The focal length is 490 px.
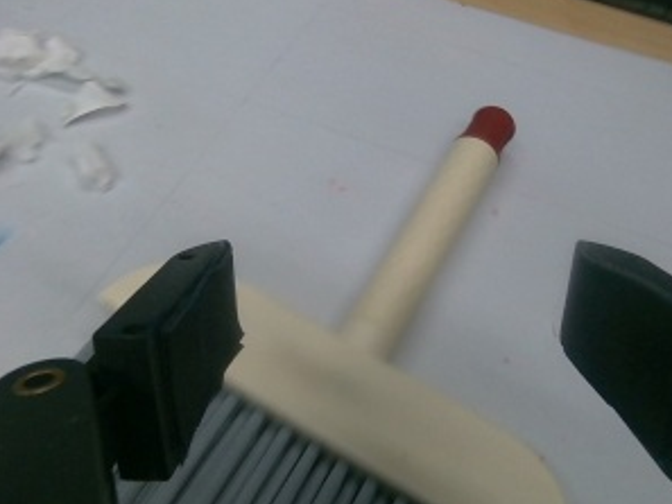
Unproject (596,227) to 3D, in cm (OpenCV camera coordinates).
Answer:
(12.1, -1.2, 22.2)

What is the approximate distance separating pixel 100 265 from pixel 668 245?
0.806 feet

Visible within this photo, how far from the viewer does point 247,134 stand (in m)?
0.24

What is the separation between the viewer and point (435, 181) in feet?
0.73

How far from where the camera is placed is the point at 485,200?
226mm

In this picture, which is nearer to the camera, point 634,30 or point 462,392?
point 462,392

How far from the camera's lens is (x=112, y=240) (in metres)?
0.20

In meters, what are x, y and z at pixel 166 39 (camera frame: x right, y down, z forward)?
(-0.093, -0.117, 0.275)

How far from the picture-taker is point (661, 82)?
0.29 meters

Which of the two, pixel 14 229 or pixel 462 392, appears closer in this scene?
pixel 462 392

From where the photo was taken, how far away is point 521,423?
0.556 ft

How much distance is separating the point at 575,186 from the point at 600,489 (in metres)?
0.14

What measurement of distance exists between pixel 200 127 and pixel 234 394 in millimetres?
138

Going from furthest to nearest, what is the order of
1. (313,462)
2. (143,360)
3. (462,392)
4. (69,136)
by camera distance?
(69,136), (462,392), (313,462), (143,360)

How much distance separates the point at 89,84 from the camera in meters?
0.25

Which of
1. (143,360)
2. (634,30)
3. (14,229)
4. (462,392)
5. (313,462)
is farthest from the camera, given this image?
(634,30)

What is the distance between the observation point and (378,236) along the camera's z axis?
0.691ft

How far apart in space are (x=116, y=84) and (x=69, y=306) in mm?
124

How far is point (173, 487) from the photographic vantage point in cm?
14.1

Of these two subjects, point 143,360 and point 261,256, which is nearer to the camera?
point 143,360

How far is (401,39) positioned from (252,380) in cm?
22.4

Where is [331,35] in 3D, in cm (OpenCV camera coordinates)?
(-0.2, -12.7, 28.8)

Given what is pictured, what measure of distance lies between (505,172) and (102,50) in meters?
0.22
